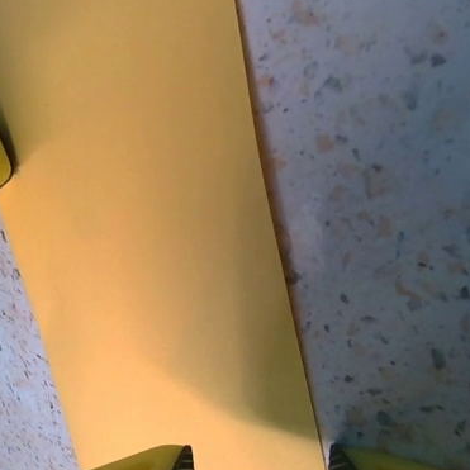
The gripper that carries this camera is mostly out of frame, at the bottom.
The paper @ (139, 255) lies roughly 2.0 inches from the fingertips.
